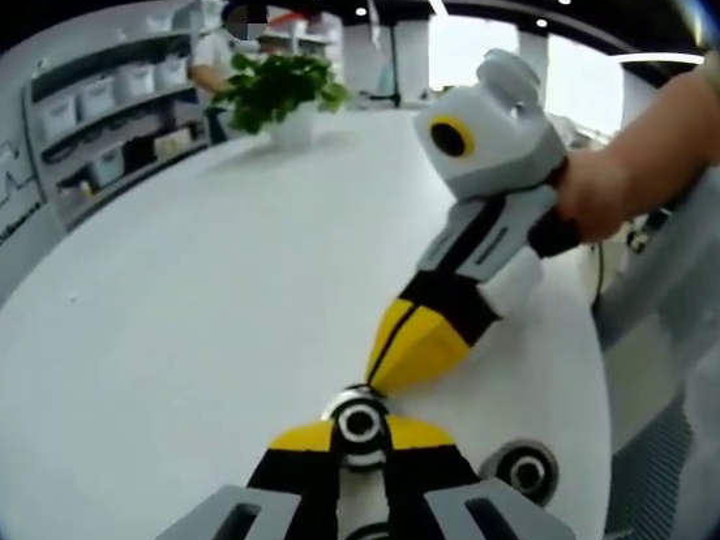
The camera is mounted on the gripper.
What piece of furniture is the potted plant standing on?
The white table
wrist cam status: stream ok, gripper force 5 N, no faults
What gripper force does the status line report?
The reported gripper force is 5 N.
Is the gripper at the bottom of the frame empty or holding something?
It's holding a round metal part between its yellow tips.
Depth to the wheel at column 360, row 423, please.
11.7cm
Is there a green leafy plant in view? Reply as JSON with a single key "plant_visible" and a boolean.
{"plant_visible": true}
Depth comparison between the point at column 132, row 189 and the point at column 222, row 180: which is farther?
The point at column 132, row 189
